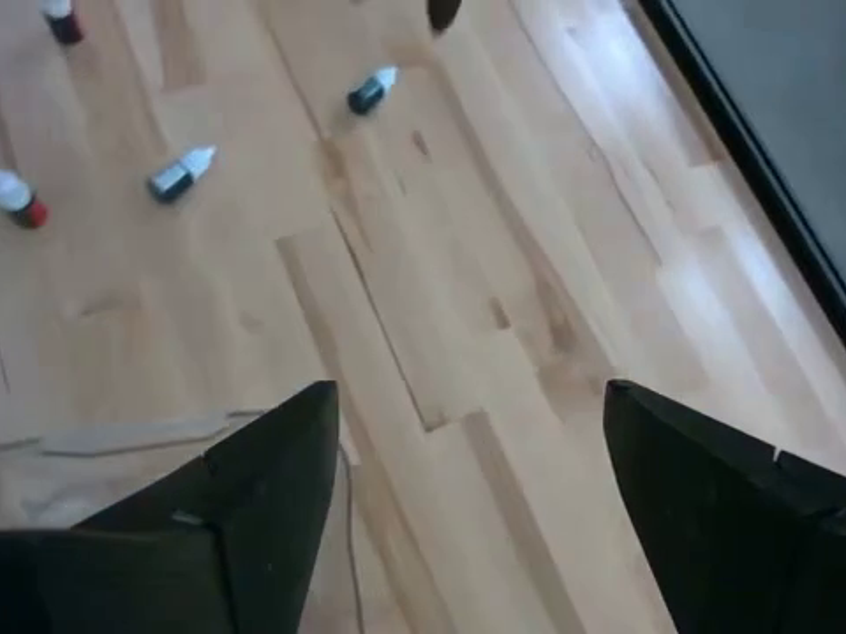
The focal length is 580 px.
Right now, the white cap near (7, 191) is 33.0 cm from the gripper tips.
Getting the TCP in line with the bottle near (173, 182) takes 17.3 cm left and 0.7 cm up.
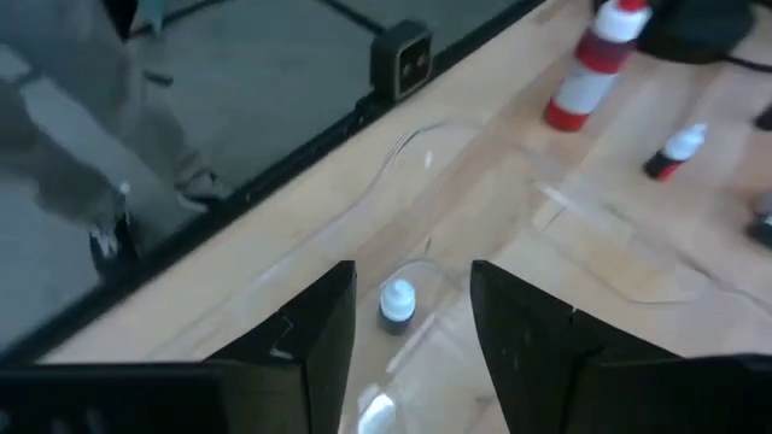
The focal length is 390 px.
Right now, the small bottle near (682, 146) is 26.4 cm from the gripper tips.
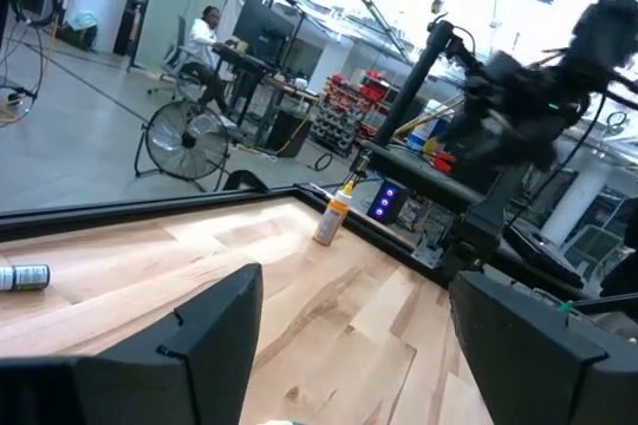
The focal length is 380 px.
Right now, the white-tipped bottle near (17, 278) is 31.5 cm from the gripper tips.
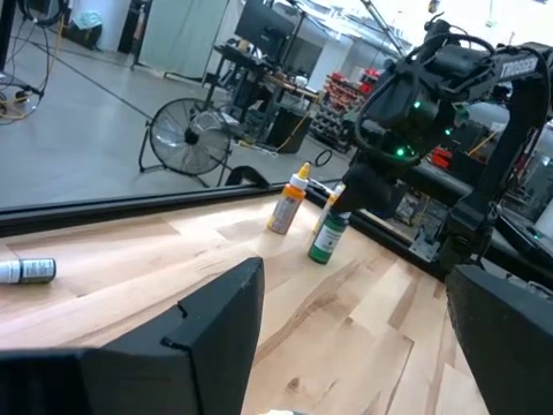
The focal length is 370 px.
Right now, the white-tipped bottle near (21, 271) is 31.5 cm from the gripper tips.
